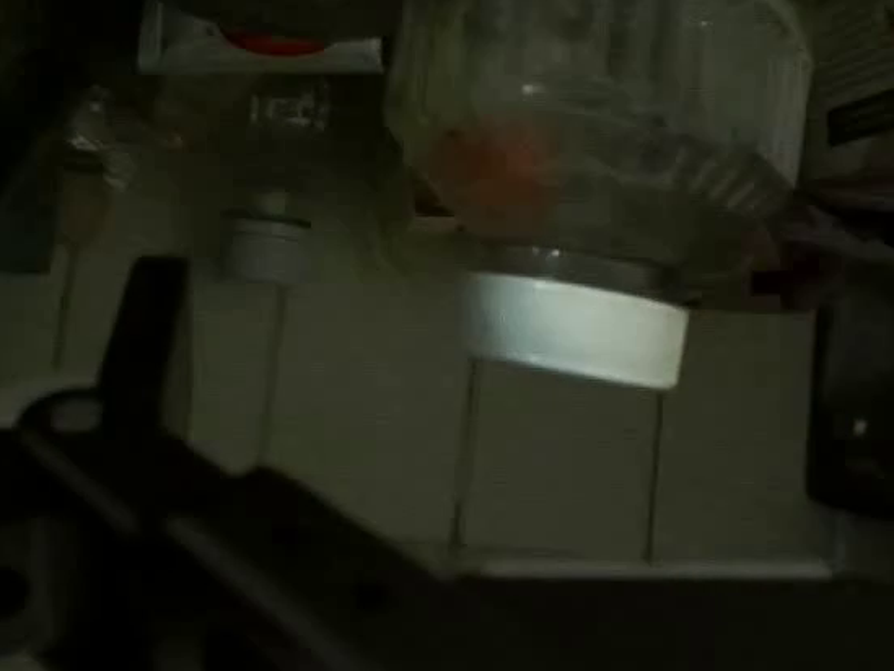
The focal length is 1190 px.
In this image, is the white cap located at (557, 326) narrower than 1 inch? Yes
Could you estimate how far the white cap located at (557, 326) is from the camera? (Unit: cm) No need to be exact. 20
